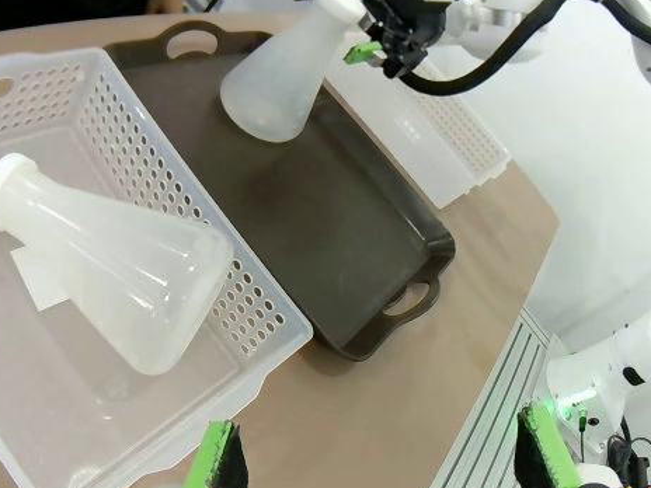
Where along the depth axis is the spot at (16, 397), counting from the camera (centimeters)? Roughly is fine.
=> 26 centimeters
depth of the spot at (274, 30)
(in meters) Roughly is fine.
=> 0.72 meters
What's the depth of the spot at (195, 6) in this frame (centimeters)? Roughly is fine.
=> 234 centimeters
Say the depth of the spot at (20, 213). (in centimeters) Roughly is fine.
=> 28 centimeters
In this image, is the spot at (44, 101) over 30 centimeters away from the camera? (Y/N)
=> Y
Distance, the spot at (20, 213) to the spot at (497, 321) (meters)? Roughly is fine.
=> 0.56 meters
